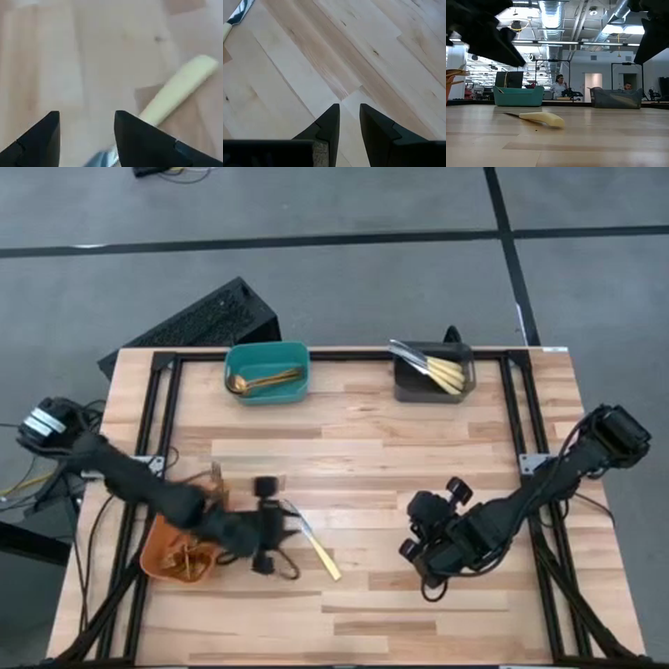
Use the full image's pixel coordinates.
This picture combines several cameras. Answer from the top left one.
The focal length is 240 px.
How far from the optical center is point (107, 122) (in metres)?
0.209

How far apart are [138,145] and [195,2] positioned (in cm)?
22.0

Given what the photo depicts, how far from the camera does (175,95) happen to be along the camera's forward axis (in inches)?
8.14

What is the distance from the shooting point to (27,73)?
0.245 metres

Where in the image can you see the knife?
[152,116]

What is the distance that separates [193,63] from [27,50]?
0.168 meters

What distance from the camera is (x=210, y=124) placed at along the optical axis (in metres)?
0.201

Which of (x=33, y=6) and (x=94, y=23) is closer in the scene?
(x=94, y=23)

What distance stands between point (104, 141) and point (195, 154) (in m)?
0.135

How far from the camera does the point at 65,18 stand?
27.6cm

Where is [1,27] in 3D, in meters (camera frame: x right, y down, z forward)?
(-0.138, -0.071, 0.283)

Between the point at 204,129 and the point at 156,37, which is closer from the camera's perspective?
the point at 204,129

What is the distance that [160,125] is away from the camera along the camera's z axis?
20.4 centimetres

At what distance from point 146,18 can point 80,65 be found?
85 mm

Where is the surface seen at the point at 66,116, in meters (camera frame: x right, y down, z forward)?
(-0.041, 0.030, 0.216)

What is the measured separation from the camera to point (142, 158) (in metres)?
0.080

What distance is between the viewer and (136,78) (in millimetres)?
227

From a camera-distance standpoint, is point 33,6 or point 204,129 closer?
point 204,129
